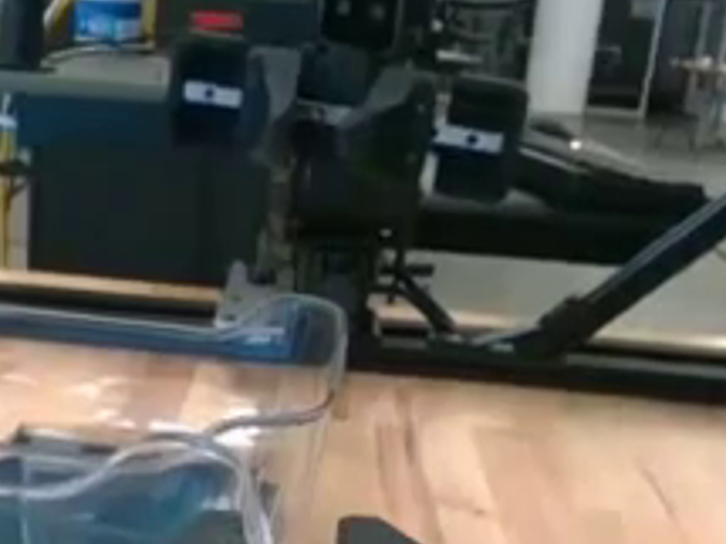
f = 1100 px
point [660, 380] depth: 674 millimeters
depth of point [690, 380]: 675 millimeters
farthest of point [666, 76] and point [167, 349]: point [666, 76]
